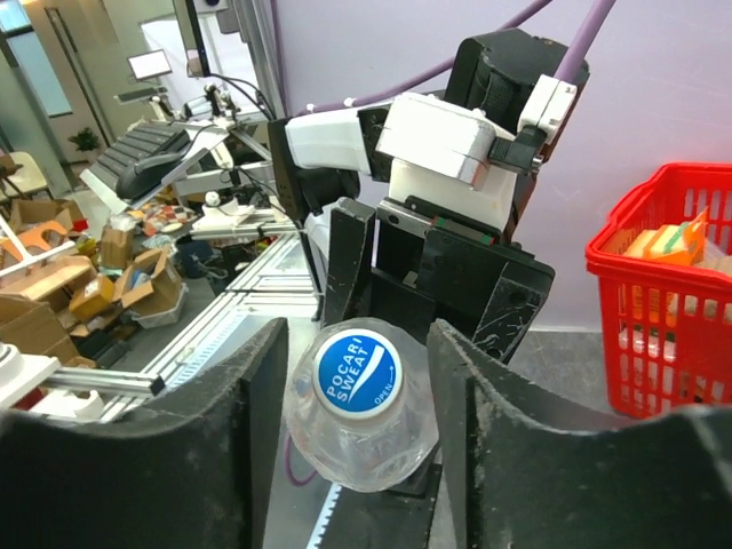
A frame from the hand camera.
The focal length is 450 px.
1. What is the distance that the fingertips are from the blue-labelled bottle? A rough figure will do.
1 inch
